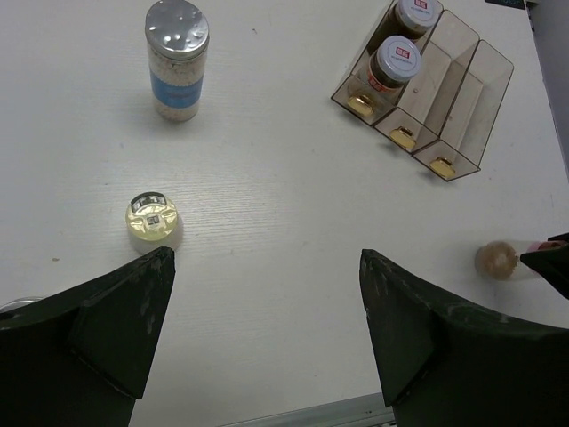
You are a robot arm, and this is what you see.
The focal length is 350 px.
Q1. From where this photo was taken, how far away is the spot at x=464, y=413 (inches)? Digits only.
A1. 2.7

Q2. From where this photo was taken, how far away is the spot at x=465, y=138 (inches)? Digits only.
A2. 23.5

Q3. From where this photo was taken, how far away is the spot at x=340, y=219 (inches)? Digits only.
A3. 19.7

